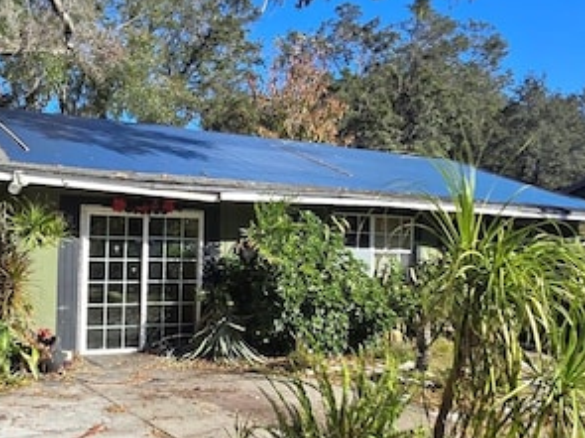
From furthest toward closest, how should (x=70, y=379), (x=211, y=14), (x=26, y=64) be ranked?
(x=211, y=14) > (x=26, y=64) > (x=70, y=379)

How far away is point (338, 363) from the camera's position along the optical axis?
9.56m

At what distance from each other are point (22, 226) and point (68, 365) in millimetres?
1801

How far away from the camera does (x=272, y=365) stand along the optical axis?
31.5ft

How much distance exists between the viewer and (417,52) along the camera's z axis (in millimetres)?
32529

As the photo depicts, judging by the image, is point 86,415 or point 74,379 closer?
point 86,415

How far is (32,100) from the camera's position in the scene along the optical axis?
19450 mm

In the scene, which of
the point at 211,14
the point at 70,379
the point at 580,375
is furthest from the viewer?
the point at 211,14

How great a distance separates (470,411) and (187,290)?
26.7 feet

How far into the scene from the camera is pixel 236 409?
23.8ft

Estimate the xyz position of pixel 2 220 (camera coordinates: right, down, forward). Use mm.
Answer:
(-3453, 23, 8457)

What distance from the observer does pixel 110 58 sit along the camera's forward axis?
1769 cm

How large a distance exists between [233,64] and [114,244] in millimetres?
17614

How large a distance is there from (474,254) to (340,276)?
7551 millimetres

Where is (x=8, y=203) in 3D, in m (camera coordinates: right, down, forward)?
(-3.45, -0.19, 8.64)

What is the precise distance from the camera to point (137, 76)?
19.1 metres

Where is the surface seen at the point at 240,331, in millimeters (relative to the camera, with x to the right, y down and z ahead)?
(-721, 1552, 10004)

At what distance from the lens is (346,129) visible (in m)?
29.5

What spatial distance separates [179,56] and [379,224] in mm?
15425

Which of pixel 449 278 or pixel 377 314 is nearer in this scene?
pixel 449 278

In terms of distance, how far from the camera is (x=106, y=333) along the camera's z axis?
9.86m

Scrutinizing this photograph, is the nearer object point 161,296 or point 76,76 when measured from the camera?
point 161,296

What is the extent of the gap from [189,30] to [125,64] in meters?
8.01
